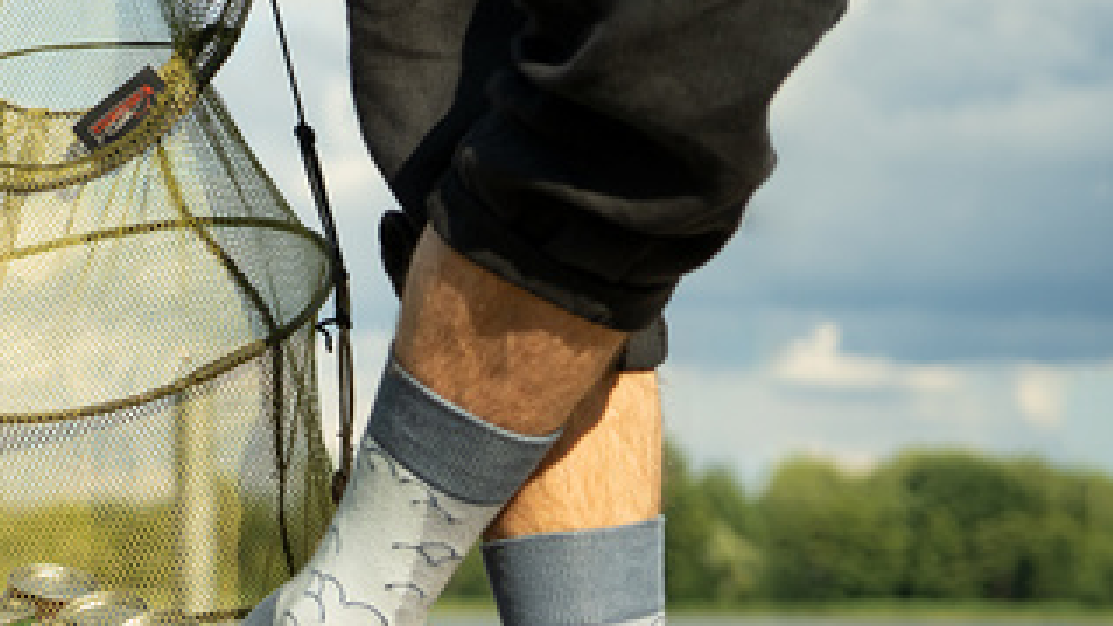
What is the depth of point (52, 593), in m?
1.893
